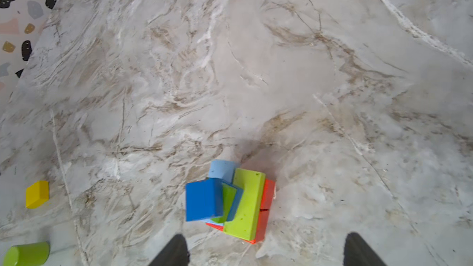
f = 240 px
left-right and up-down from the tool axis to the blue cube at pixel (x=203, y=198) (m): 0.05 left; 0.07 down
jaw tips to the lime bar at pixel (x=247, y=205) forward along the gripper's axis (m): 0.11
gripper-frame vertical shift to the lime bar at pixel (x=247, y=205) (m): 0.10 down
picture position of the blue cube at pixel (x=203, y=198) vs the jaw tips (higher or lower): higher
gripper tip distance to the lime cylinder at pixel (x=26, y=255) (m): 0.42
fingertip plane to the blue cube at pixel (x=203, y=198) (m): 0.09
